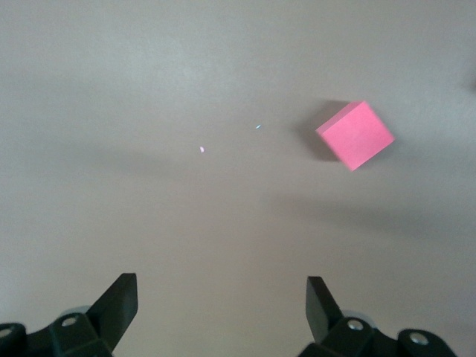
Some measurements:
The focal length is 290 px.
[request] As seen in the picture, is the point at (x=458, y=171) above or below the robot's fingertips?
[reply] In the picture, the point at (x=458, y=171) is above the robot's fingertips.
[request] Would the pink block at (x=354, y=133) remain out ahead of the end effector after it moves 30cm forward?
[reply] No
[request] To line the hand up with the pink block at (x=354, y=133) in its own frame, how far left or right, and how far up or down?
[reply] You'd move 146mm to the right and 104mm up.
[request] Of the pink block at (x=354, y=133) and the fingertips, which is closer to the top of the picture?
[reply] The pink block at (x=354, y=133) is nearer the top of the picture than the fingertips.
